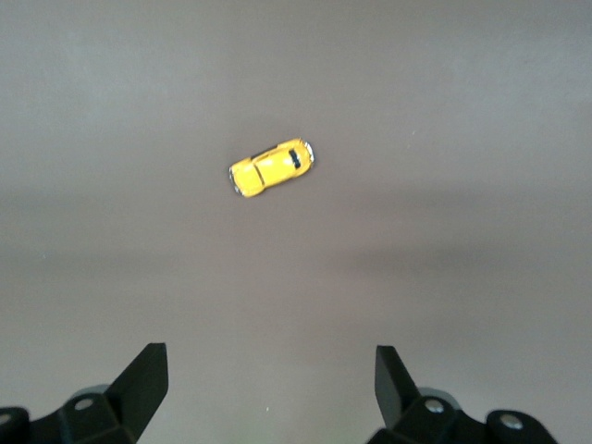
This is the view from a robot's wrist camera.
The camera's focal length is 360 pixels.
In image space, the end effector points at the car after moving up.
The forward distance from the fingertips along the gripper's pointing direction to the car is 306 mm.
